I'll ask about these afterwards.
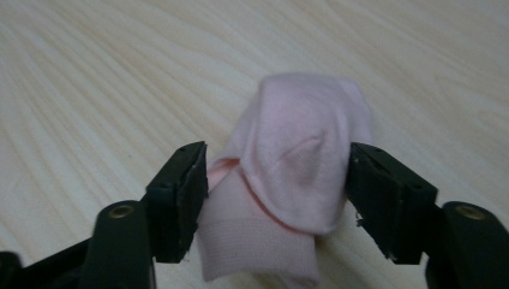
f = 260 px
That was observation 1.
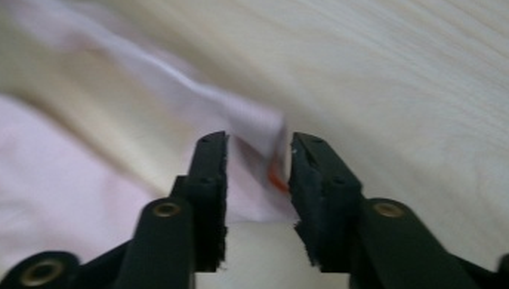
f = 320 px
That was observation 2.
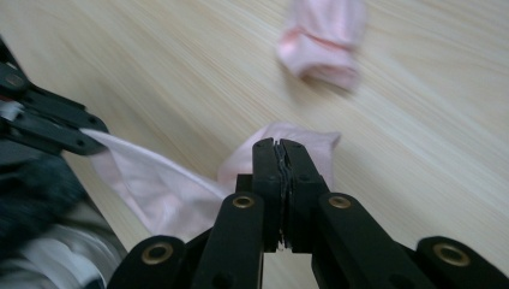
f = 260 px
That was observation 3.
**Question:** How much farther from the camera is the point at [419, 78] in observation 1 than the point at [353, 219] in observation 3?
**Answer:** 3.0 in

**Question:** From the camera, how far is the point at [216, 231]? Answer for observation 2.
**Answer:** about 2.9 in

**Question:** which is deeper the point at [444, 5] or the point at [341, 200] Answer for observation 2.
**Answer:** the point at [444, 5]

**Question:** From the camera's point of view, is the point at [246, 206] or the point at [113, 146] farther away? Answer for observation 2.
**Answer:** the point at [113, 146]

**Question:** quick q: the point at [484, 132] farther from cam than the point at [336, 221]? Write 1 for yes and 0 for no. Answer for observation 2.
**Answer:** 1

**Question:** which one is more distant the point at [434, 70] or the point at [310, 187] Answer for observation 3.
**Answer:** the point at [434, 70]

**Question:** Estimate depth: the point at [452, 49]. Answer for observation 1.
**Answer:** about 5.6 in

